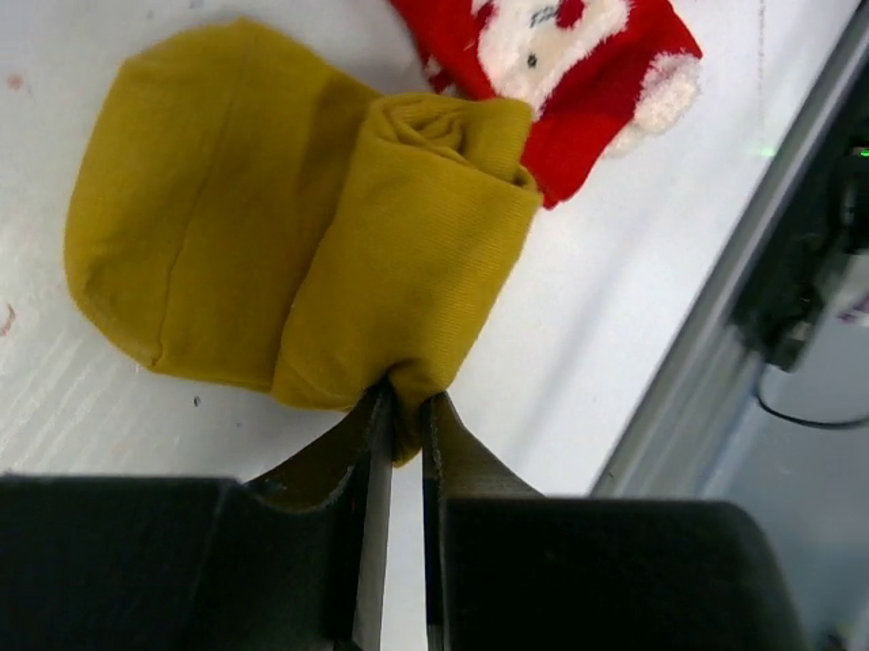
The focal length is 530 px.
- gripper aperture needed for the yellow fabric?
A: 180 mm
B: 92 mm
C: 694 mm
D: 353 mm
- B
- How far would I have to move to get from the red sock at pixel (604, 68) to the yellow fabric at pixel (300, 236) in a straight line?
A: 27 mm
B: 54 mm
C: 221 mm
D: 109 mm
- D
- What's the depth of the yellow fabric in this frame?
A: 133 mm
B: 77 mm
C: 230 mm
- A
